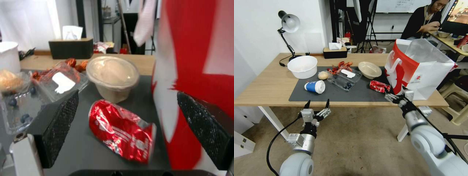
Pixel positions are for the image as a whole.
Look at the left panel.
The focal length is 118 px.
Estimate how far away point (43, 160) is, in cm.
7.4
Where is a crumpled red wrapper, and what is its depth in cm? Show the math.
Position in the image: (122, 130)
Edge pixels: (88, 114), (153, 148)
Span in pixels = sqrt((153 - 88)^2 + (148 - 114)^2) = 73 px
Physical span: about 14.0 cm
Depth = focal length * physical span / span in pixels = 118 * 14.0 / 73 = 22.6 cm
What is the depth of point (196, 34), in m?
0.12
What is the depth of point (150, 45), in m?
2.48
